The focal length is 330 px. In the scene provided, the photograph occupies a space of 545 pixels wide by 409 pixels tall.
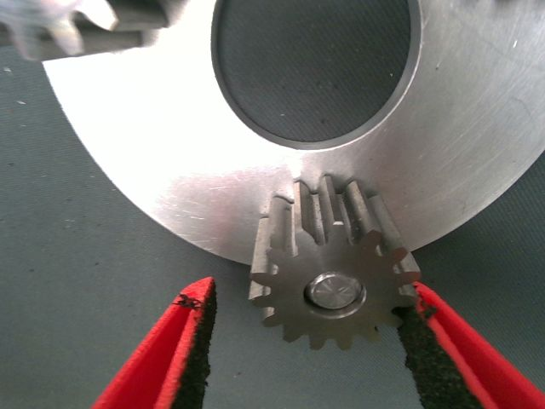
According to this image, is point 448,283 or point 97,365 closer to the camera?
point 448,283

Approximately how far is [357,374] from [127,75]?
0.153m

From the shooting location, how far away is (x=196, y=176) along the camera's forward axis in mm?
98

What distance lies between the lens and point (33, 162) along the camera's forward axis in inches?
4.15

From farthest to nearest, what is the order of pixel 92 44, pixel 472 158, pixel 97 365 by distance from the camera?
1. pixel 97 365
2. pixel 472 158
3. pixel 92 44

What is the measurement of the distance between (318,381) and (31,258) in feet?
0.441

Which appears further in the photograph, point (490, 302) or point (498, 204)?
point (490, 302)

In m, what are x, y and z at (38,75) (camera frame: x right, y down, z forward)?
(-0.067, -0.035, 0.090)

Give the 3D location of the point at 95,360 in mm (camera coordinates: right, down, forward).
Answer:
(-86, 75, 153)

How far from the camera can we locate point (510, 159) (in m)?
0.092

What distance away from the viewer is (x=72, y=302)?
135 millimetres

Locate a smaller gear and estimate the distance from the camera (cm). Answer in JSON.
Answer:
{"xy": [337, 285], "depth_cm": 8.1}

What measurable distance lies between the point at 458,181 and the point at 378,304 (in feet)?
0.148

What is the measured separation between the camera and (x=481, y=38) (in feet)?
0.253

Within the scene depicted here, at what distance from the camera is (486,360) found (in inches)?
2.58

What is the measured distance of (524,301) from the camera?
128 millimetres

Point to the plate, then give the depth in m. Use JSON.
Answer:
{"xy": [170, 136], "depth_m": 0.091}

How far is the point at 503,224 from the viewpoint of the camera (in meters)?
0.107

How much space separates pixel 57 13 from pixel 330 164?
0.071 meters
